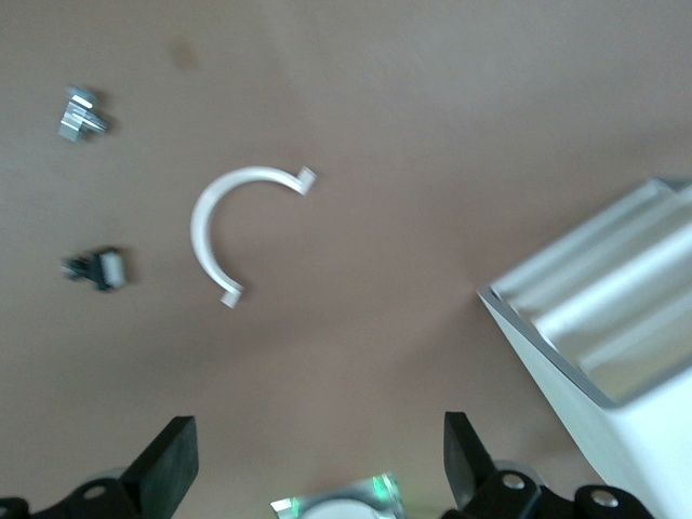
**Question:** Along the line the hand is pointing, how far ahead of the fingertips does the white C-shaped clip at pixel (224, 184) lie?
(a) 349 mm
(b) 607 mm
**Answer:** a

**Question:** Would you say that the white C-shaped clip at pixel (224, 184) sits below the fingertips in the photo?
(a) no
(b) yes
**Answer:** a

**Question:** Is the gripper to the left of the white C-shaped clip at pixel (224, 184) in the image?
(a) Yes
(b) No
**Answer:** b

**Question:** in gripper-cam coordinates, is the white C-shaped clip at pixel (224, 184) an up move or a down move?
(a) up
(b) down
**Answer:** a

